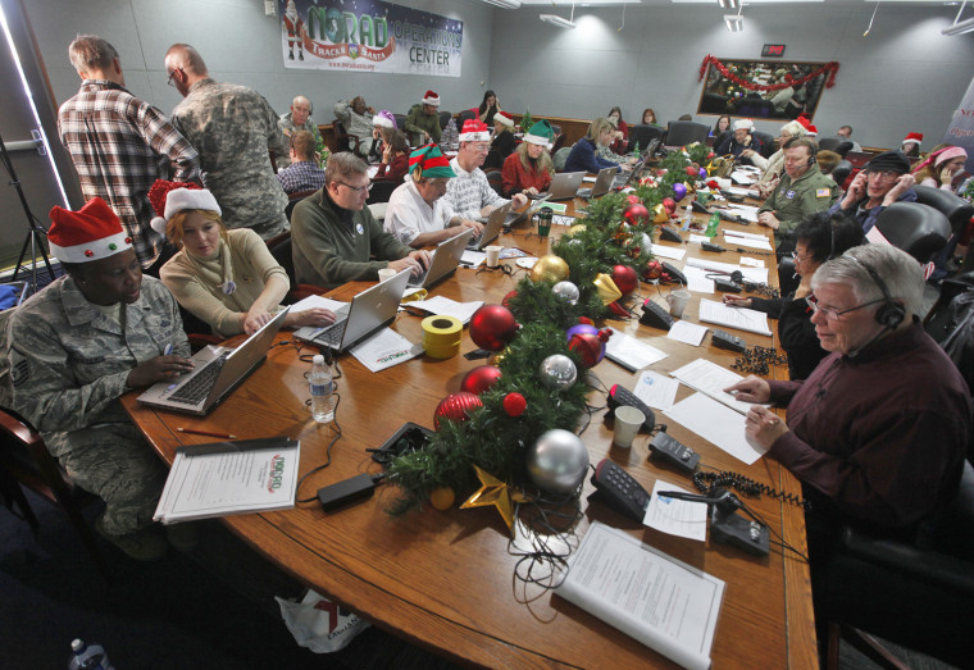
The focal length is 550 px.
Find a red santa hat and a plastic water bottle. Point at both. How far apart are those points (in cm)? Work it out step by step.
Red santa hat: pixel (86, 233), depth: about 132.9 cm
Plastic water bottle: pixel (322, 391), depth: about 127.4 cm
Gap across the image: about 69.6 cm
Depth gap = 132.9 - 127.4 = 5.5 cm
Total distance = sqrt(gap across the image^2 + depth gap^2) = sqrt(69.6^2 + 5.5^2) = 69.8 cm
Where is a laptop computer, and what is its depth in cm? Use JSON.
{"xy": [214, 373], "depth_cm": 143.1}
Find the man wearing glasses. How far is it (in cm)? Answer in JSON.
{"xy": [868, 401], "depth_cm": 124.9}
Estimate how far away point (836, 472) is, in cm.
124.3
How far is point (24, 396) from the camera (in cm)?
129.7
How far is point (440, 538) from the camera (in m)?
1.04
